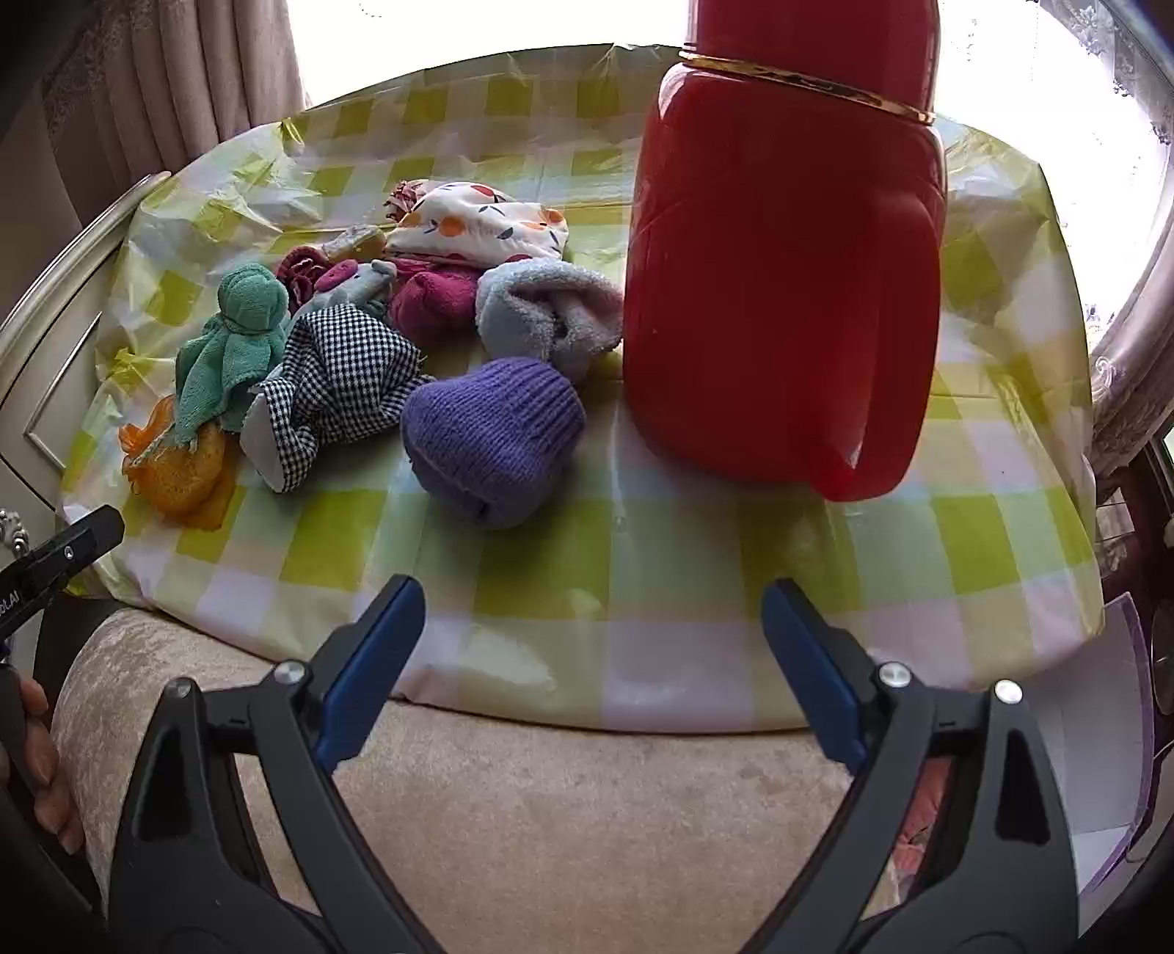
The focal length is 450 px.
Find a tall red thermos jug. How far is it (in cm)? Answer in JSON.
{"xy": [789, 213], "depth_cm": 10.6}
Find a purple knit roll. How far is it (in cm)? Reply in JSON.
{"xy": [491, 439], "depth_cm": 16.5}
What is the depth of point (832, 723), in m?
0.07
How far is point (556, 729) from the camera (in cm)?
14.9
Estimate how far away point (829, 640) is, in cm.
8.1
